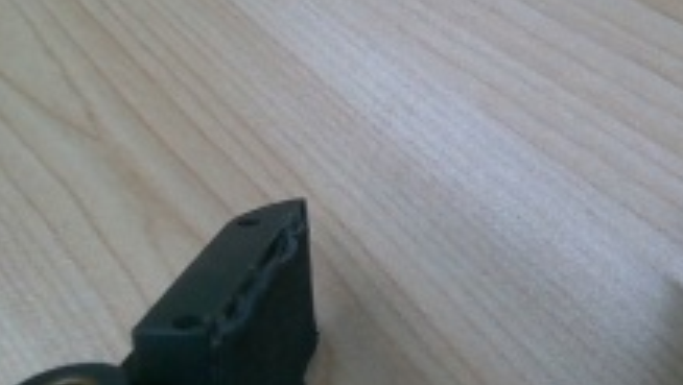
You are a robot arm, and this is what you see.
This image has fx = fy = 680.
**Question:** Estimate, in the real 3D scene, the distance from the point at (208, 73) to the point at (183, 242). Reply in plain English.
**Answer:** From the point at (208, 73) to the point at (183, 242) it is 3.7 centimetres.

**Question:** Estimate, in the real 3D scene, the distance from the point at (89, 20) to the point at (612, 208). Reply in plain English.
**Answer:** From the point at (89, 20) to the point at (612, 208) it is 11.2 centimetres.

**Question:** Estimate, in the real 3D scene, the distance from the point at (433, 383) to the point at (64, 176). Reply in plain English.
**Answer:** From the point at (433, 383) to the point at (64, 176) it is 7.6 centimetres.

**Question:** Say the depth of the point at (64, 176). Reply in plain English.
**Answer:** The range from the camera to the point at (64, 176) is 13.1 centimetres.

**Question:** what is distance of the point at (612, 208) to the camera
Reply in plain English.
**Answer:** The z-distance from the camera to the point at (612, 208) is 11.1 centimetres.

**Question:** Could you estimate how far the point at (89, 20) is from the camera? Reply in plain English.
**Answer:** From the lens, the point at (89, 20) is about 15.1 centimetres away.

